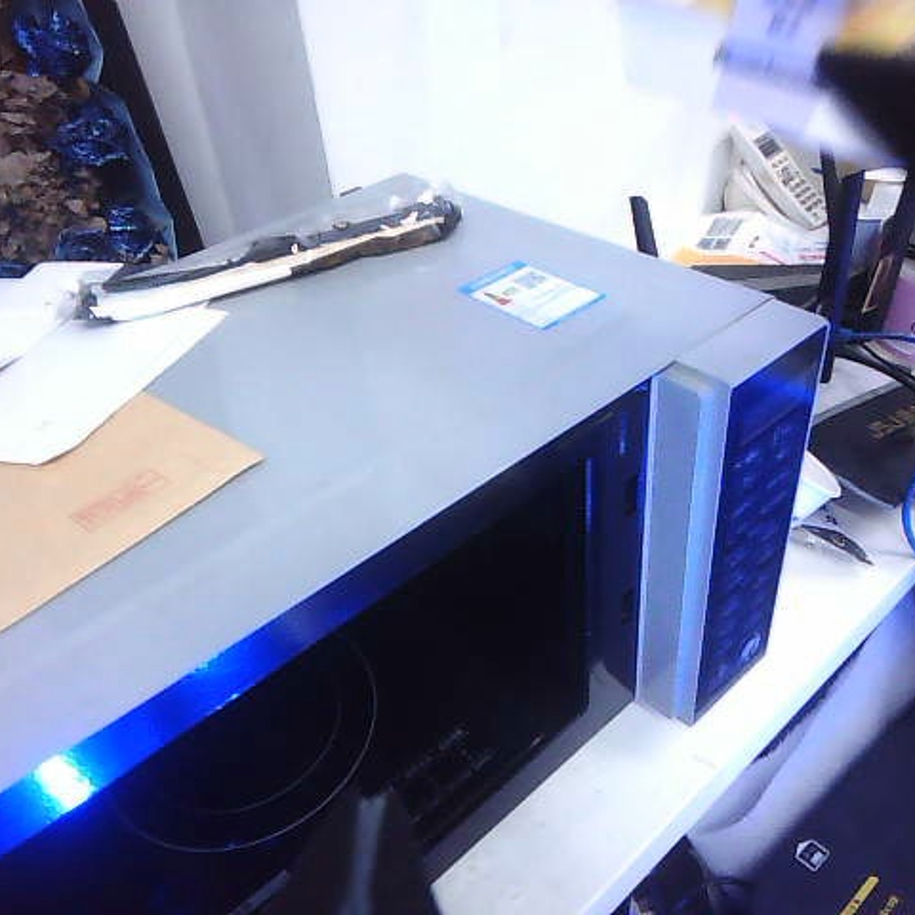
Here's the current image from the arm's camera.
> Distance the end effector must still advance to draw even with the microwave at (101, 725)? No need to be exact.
~12 cm
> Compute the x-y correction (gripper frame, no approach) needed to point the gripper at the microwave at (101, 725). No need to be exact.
9 cm left / 11 cm down
